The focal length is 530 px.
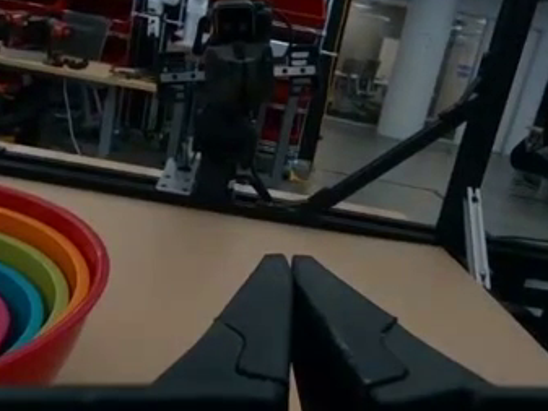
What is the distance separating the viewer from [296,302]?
8.8cm

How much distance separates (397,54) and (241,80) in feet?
17.145

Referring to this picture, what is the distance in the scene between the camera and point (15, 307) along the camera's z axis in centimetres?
32.4

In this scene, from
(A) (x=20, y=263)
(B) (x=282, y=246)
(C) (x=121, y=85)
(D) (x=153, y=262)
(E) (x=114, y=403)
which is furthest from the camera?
(C) (x=121, y=85)

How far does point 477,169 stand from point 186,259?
0.456 m

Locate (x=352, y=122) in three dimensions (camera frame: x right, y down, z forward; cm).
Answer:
(82.9, -89.0, 565.8)

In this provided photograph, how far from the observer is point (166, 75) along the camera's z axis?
585 mm

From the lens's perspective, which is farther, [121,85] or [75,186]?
[121,85]

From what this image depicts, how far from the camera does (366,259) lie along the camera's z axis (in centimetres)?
71.4

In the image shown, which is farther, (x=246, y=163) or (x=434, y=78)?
(x=434, y=78)

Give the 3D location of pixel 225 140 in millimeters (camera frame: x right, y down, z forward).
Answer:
(-70, -93, 746)

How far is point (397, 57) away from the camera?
5.409m

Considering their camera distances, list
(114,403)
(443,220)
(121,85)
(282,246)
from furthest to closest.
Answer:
(121,85) → (443,220) → (282,246) → (114,403)

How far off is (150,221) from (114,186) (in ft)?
0.395

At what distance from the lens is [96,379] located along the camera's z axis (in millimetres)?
378

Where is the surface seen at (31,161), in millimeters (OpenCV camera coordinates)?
(-385, -70, 816)

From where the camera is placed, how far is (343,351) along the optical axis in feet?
0.229

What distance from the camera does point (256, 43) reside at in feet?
1.979

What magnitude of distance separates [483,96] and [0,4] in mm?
4714

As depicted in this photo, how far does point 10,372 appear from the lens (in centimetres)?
22.3

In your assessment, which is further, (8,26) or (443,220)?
(8,26)

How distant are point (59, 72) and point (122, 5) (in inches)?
73.97

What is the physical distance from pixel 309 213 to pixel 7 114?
9.199 ft
